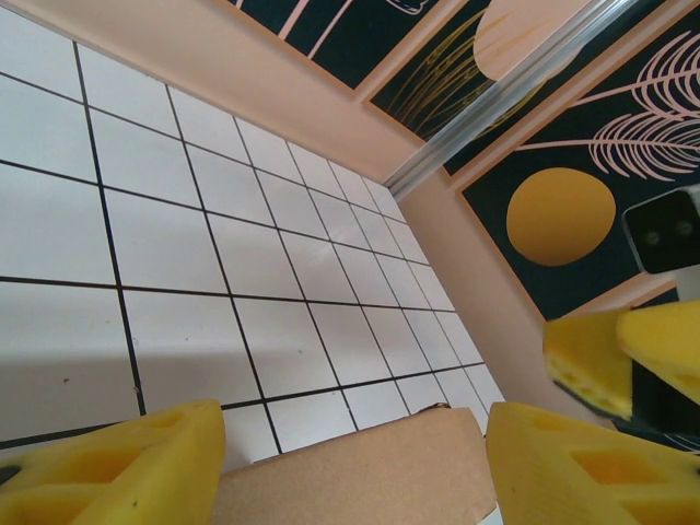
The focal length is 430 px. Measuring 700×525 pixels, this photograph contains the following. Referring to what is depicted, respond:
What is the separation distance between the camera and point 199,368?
0.325m

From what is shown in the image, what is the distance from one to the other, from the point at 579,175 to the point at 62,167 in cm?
75.9

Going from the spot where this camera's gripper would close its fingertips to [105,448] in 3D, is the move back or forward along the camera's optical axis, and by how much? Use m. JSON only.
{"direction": "back", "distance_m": 0.023}

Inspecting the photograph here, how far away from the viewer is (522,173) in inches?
32.06

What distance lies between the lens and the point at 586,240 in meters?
0.734

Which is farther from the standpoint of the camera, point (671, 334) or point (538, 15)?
point (538, 15)

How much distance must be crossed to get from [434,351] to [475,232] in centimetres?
32.1

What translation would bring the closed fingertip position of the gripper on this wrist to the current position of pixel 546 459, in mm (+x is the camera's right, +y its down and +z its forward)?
(30, -3, -25)

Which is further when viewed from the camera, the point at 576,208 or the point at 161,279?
the point at 576,208

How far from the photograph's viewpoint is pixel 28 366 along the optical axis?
0.244 metres

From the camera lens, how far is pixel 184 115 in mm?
509

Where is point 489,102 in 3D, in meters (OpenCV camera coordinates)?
(0.277, -0.319, 0.843)

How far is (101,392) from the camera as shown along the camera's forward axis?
0.866 feet

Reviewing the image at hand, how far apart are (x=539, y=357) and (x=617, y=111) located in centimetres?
44.0

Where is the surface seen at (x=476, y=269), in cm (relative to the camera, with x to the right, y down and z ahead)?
(24.9, 0.9, 83.9)

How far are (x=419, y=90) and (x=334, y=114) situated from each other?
0.162 meters

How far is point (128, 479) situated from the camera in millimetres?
62

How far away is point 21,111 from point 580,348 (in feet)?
1.395

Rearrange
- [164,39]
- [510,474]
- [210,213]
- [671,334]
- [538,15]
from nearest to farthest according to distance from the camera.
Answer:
1. [510,474]
2. [671,334]
3. [210,213]
4. [164,39]
5. [538,15]

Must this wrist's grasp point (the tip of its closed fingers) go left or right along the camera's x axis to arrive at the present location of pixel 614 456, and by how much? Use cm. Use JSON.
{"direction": "right", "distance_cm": 4.3}

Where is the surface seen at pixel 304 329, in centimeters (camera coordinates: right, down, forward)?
(-4.4, 6.6, 44.2)

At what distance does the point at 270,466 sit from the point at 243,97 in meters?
0.596

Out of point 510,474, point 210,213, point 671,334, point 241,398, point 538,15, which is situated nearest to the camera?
point 510,474

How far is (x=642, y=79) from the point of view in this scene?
2.330ft

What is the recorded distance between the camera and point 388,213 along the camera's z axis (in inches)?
32.40

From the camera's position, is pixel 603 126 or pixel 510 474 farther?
pixel 603 126

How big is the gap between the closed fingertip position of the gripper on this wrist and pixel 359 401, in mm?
358
